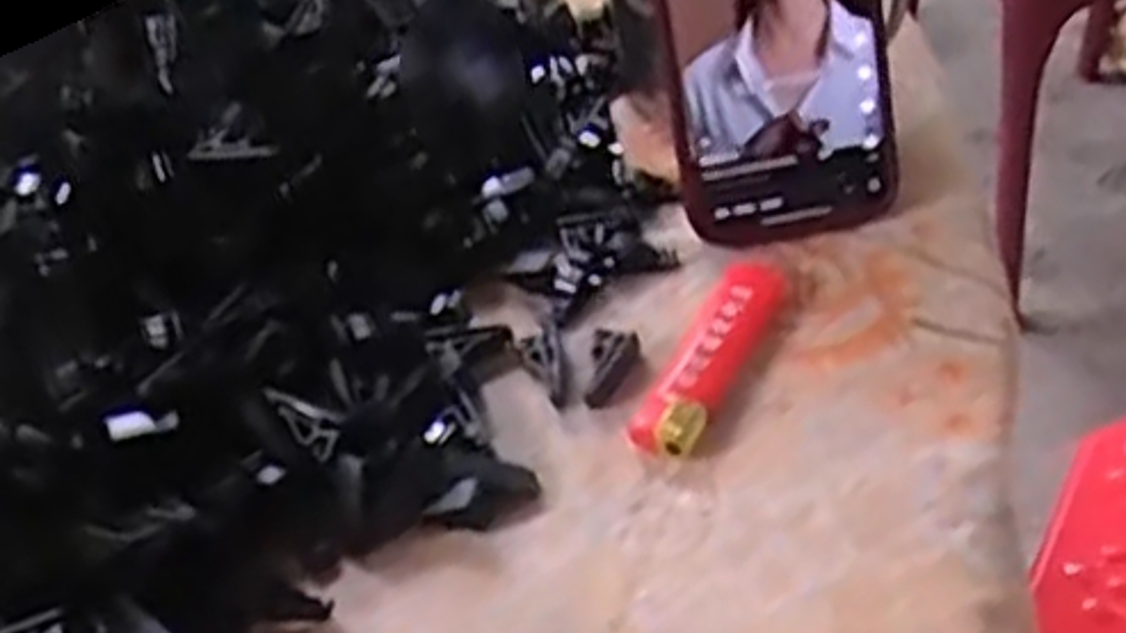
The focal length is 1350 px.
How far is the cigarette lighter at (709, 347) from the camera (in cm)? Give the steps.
Edges: (771, 262), (649, 454)
Physical size ≈ 7.3 cm
Size in the image = √((771 - 649)² + (454 - 262)²) = 227 px
Distance = focal length · physical size / size in the image = 1350 · 7.3 / 227 = 43.4 cm
